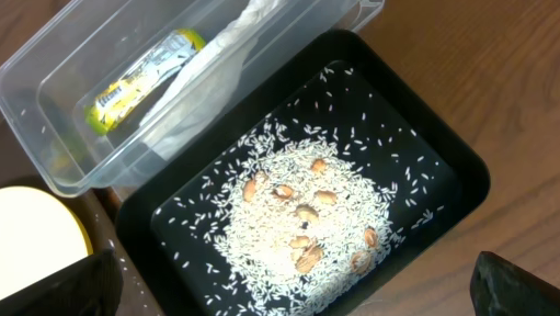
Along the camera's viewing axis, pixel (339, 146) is 32.1 centimetres out.
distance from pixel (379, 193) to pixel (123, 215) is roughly 22.4 centimetres
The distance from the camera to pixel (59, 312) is 7.3 centimetres.
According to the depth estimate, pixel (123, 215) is 31.4 centimetres from the camera.
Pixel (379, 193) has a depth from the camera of 30.7 centimetres.
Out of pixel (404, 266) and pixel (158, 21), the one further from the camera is pixel (158, 21).
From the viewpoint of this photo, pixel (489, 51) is 31.1 centimetres away.
